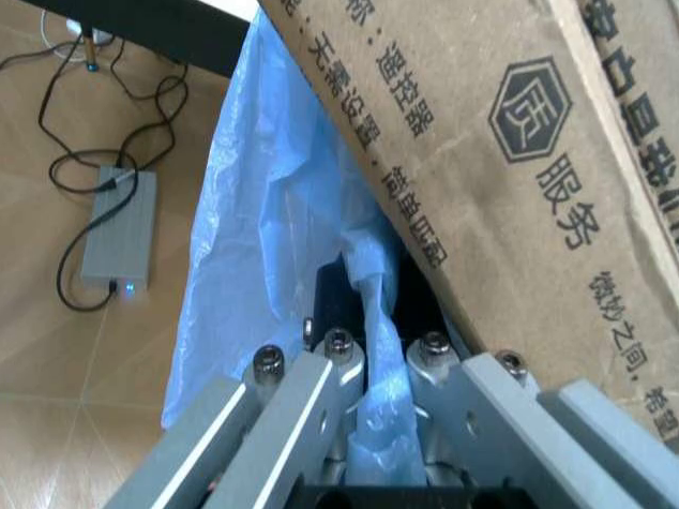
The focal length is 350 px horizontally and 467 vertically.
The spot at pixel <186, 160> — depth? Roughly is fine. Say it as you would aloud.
One hundred three centimetres.
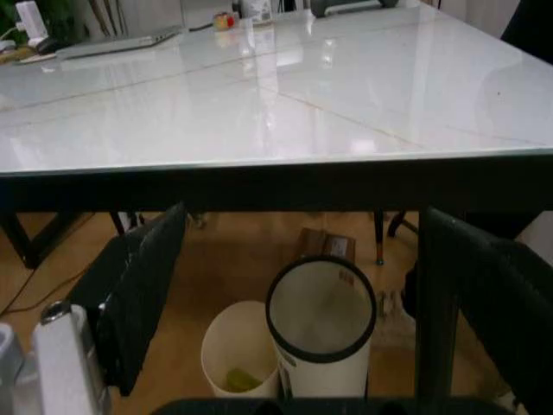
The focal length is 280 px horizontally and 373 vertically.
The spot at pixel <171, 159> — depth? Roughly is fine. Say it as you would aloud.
Twenty-five centimetres.
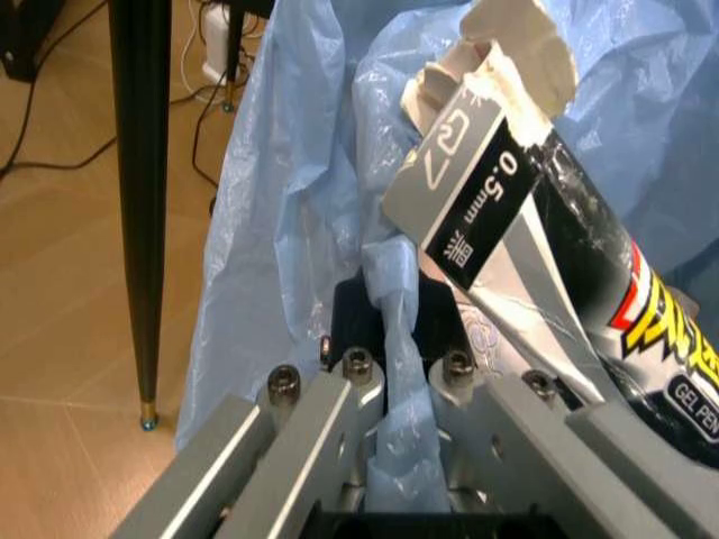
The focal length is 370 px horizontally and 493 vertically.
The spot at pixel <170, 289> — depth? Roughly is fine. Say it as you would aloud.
Eighty-seven centimetres.
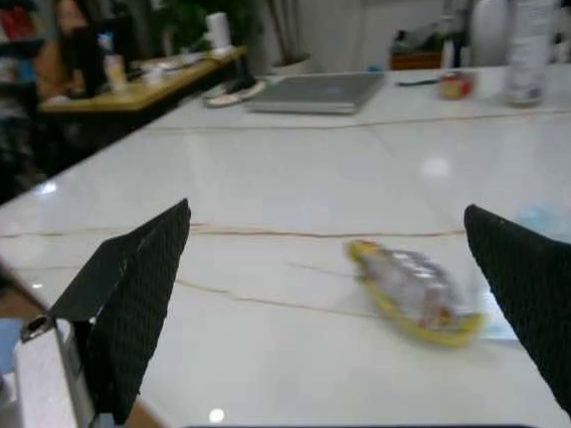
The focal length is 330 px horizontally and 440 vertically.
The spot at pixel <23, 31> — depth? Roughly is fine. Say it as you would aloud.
Two hundred forty-three centimetres.
